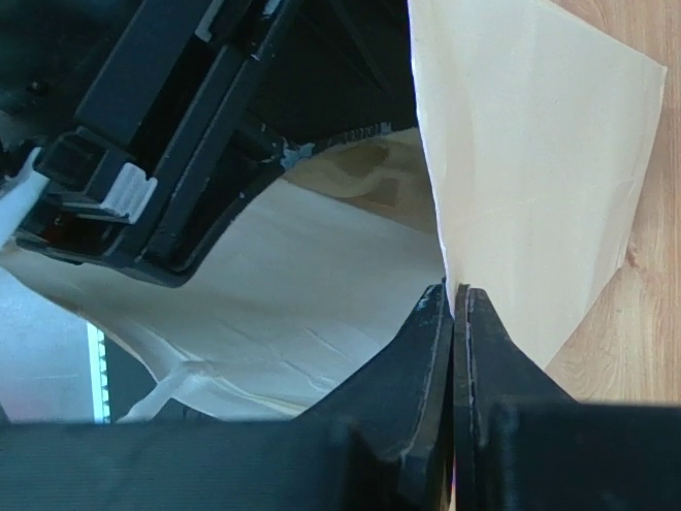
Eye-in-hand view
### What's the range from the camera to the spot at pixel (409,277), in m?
0.392 m

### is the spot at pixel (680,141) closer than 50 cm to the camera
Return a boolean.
true

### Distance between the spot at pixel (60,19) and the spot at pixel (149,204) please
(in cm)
3.9 cm

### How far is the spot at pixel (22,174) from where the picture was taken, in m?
0.145 m

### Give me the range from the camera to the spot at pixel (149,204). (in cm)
14.5 cm

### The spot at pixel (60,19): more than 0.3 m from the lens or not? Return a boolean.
false

